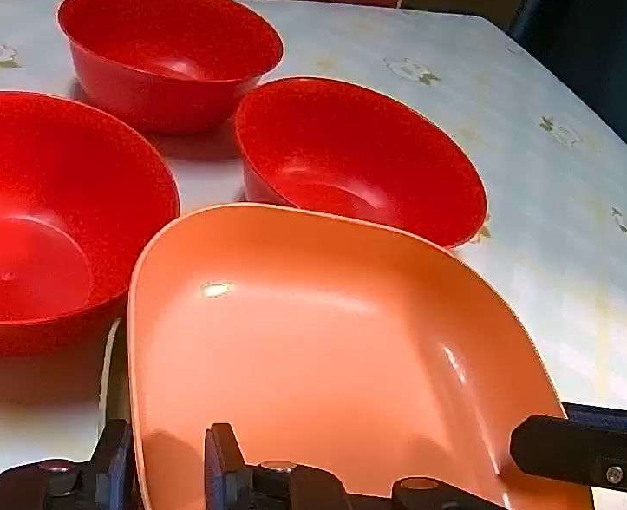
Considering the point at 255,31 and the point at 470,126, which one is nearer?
the point at 255,31

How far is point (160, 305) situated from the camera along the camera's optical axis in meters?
0.19

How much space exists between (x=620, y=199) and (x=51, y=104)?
412 millimetres

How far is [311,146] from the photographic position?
31.7cm

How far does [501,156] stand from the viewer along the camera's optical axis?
433mm

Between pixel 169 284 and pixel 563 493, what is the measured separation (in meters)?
0.14

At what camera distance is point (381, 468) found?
194mm

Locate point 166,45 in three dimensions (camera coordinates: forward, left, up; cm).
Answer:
(35.8, 8.2, 12.4)

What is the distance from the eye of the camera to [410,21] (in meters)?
0.58

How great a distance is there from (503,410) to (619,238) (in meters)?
0.26

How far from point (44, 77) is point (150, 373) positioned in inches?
8.96

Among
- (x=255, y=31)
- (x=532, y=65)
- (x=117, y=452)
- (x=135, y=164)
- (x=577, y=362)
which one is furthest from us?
(x=532, y=65)

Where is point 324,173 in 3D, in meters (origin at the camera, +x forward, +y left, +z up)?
(0.324, -0.006, 0.041)

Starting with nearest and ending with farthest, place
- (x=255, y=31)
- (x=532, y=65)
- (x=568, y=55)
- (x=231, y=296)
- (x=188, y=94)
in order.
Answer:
(x=231, y=296) < (x=188, y=94) < (x=255, y=31) < (x=532, y=65) < (x=568, y=55)

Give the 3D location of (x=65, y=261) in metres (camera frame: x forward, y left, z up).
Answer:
(0.238, 0.096, -0.002)

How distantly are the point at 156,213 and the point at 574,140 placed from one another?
40.2cm

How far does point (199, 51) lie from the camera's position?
361 mm

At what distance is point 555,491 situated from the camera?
0.633 ft

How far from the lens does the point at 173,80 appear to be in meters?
0.28

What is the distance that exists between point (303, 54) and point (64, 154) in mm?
245

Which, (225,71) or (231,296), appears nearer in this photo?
(231,296)

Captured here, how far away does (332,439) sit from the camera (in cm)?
19.3

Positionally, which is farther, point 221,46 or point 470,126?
point 470,126
